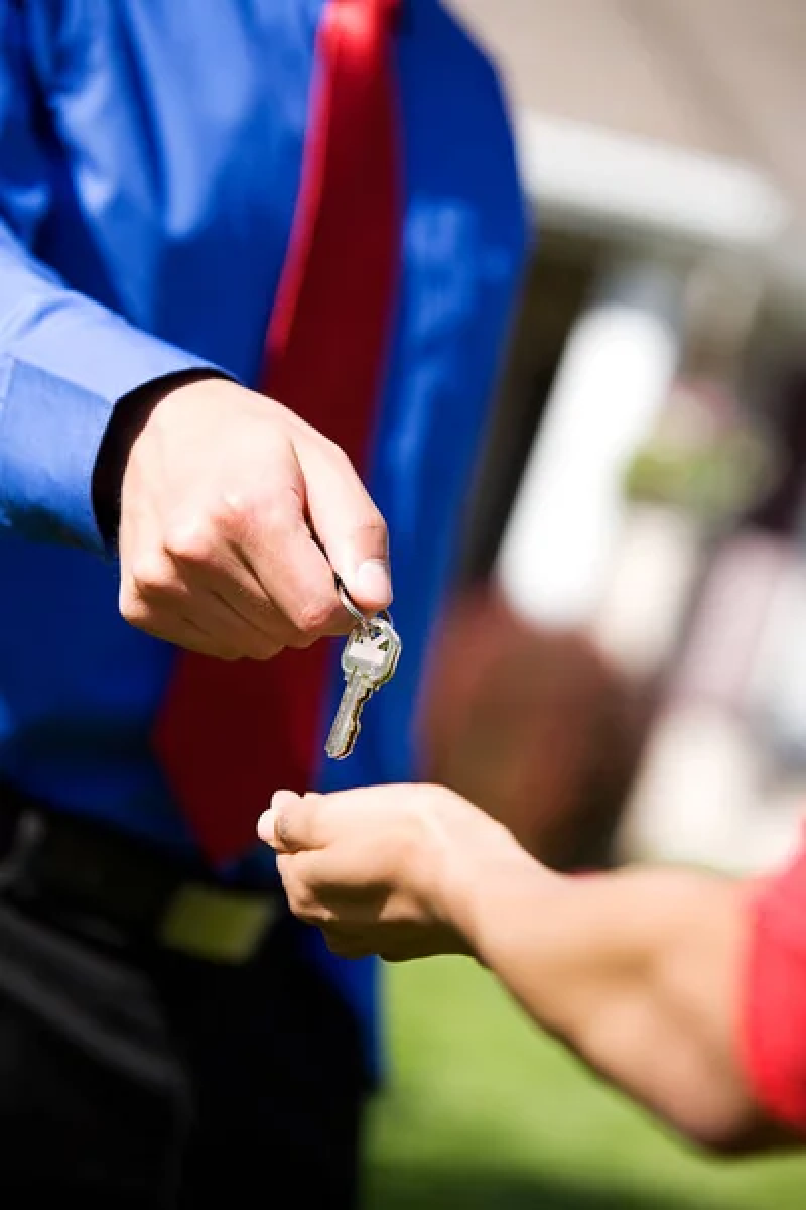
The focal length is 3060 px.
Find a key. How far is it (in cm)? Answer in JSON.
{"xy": [361, 678], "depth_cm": 113.1}
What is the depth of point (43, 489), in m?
1.210
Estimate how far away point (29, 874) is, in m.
1.559
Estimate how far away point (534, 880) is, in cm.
102.0
